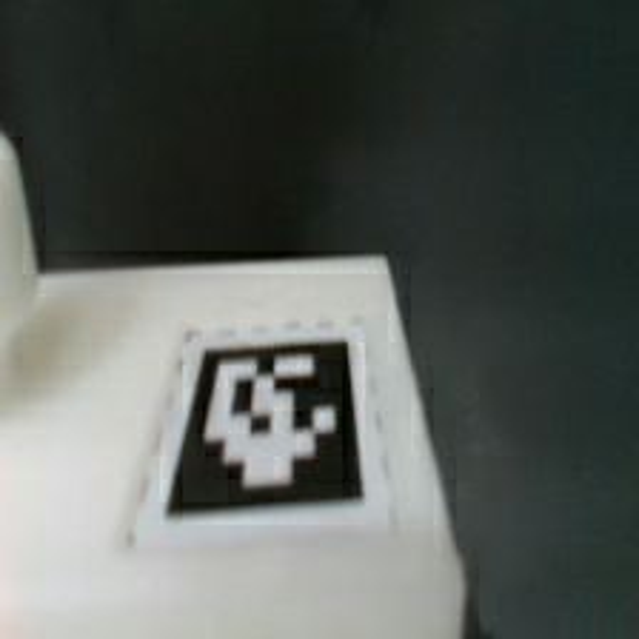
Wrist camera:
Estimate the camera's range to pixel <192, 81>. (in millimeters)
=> Roughly 119 mm.
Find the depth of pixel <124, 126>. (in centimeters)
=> Roughly 12.1 cm.
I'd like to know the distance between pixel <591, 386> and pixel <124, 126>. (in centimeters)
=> Roughly 14.6 cm.
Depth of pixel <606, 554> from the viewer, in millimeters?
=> Roughly 158 mm.
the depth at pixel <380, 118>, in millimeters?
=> Roughly 123 mm.
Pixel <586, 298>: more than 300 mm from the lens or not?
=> Nope.
